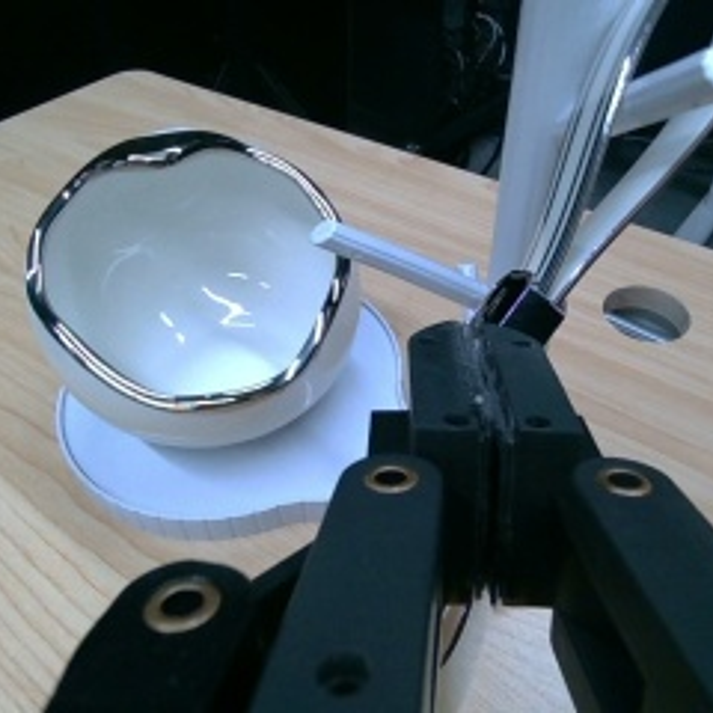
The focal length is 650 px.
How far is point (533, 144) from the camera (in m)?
0.115
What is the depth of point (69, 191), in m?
0.257
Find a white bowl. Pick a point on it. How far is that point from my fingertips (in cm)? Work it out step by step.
Where the fingertips would meet: pixel (465, 393), depth ≈ 11.2 cm
White bowl: pixel (194, 307), depth ≈ 31.5 cm
Forward = object depth − fingertip depth = 31.5 − 11.2 = 20.3 cm
Right of the fingertips ≈ -11.6 cm
Down from the fingertips ≈ -3.0 cm
Total distance = √(forward² + right² + down²) = √(20.3² + (-11.6)² + (-3.0)²) = 23.6 cm
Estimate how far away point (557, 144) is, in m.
0.114
